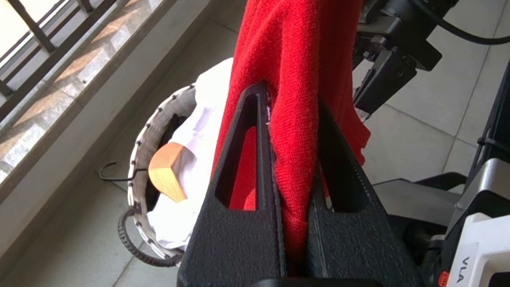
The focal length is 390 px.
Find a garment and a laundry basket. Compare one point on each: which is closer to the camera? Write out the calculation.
Garment: at (173, 216), depth ≈ 72.4 cm
Laundry basket: at (178, 105), depth ≈ 84.1 cm
Compare the depths: 72.4 < 84.1
Answer: garment
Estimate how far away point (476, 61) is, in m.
1.236
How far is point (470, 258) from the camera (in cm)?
48.1
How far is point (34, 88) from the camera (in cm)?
88.3
